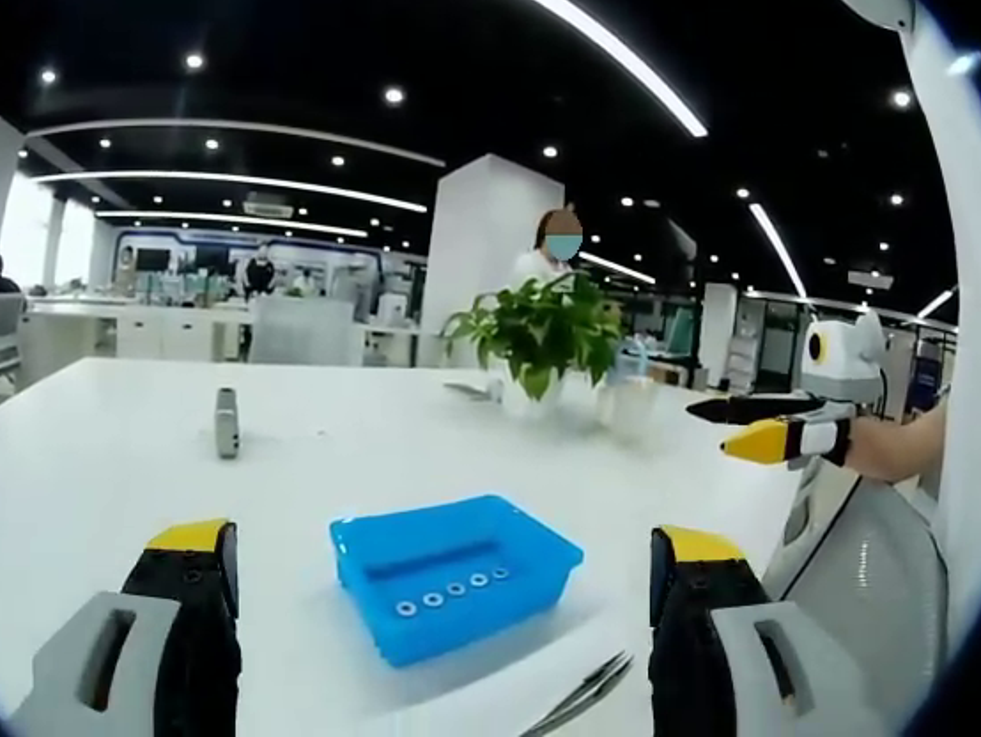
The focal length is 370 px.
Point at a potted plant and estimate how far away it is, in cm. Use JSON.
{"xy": [555, 328], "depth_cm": 71.8}
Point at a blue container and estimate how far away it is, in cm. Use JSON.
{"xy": [445, 576], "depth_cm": 27.8}
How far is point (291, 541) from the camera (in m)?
0.296
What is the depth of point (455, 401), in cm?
91.2
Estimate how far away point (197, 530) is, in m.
0.086
